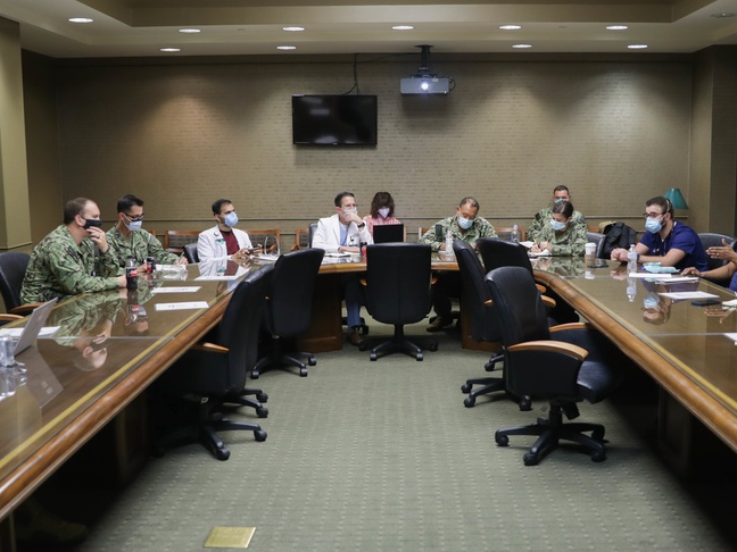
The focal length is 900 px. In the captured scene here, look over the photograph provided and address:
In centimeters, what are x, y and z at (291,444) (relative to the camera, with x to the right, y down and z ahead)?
(-40, 87, 466)

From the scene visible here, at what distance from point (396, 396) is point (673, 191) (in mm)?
5714

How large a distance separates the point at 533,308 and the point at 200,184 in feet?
20.5

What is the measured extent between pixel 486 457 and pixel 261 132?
6382 millimetres

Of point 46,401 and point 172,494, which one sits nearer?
point 46,401

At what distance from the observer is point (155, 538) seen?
11.3 ft

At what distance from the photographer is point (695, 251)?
6384 millimetres

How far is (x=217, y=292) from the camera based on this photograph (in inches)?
208

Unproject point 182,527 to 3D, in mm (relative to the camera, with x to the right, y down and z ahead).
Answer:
(-738, 1000, 3556)

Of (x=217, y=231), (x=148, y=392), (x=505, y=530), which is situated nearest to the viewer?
(x=505, y=530)

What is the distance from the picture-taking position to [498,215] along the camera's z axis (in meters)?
10.2

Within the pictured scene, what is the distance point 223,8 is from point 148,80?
6.74ft

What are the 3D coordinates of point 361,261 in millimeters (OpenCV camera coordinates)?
(-58, -109, 6983)

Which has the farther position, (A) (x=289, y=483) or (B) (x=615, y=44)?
(B) (x=615, y=44)

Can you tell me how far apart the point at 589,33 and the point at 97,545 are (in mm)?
7234

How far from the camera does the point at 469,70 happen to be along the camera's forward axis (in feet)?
32.8

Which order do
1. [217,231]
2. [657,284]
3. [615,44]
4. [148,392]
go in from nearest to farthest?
[148,392] → [657,284] → [217,231] → [615,44]

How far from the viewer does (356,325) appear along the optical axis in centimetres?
720

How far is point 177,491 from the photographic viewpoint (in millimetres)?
3976

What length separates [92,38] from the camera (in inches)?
350

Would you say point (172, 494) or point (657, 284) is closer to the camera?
point (172, 494)

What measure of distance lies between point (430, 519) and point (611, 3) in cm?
613

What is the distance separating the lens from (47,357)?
3446mm
